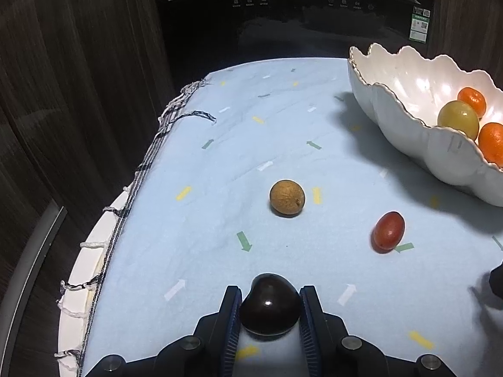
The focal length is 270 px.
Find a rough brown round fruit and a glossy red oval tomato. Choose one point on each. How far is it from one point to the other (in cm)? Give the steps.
Rough brown round fruit: pixel (286, 196), depth ≈ 16.4 cm
Glossy red oval tomato: pixel (386, 235), depth ≈ 14.8 cm
Gap in the image plane ≈ 6.4 cm
Depth gap = 16.4 - 14.8 = 1.6 cm
Straight-line distance = √(gap in the image plane² + depth gap²) = √(6.4² + 1.6²) = 6.6 cm
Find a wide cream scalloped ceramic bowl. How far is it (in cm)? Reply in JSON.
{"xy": [401, 89], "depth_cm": 27.2}
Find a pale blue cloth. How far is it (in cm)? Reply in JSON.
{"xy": [429, 290], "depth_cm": 13.4}
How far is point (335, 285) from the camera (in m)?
0.141
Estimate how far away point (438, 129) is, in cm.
13.1
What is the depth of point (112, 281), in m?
0.142
